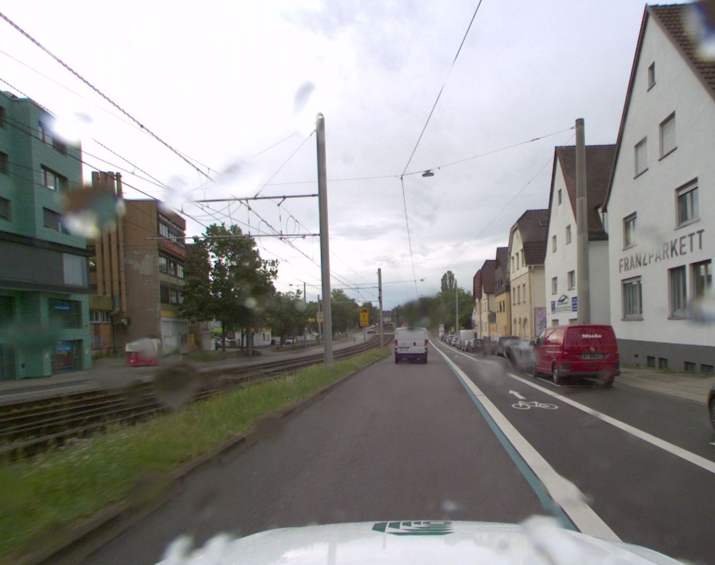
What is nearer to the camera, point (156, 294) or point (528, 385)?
point (528, 385)

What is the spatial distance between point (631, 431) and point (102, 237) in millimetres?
52361

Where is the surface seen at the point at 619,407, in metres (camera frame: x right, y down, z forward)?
(5.61, 2.61, 9.62)

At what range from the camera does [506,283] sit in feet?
183

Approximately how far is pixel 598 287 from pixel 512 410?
760 inches

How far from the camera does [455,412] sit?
9.62 metres

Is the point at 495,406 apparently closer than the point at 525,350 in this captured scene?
Yes

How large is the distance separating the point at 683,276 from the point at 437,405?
11.8 m

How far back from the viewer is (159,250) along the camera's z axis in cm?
5258

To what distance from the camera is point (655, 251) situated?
719 inches

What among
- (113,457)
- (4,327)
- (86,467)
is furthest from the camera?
(4,327)

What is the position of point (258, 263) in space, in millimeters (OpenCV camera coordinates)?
(-10712, -1863, 55875)

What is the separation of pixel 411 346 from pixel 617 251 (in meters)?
12.3

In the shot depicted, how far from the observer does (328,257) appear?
66.7 feet

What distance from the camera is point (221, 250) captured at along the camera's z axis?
5403cm

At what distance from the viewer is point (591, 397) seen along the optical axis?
11.2 meters

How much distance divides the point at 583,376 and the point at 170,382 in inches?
625

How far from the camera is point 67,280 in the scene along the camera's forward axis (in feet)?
120

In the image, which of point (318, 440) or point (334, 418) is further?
point (334, 418)

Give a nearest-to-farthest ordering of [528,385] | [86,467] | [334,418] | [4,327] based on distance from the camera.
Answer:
[86,467]
[334,418]
[528,385]
[4,327]

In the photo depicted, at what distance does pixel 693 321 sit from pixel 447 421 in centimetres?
1204

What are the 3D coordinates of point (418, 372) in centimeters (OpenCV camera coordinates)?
(279, 396, 2108)

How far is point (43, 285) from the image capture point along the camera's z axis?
3390 cm
